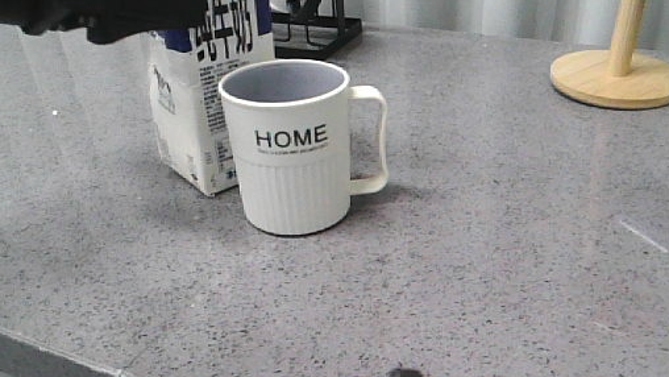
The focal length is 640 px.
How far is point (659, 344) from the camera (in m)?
0.323
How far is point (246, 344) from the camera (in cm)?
33.4
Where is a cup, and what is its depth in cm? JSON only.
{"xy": [296, 143], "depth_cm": 36.8}
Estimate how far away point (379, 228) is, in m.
0.426
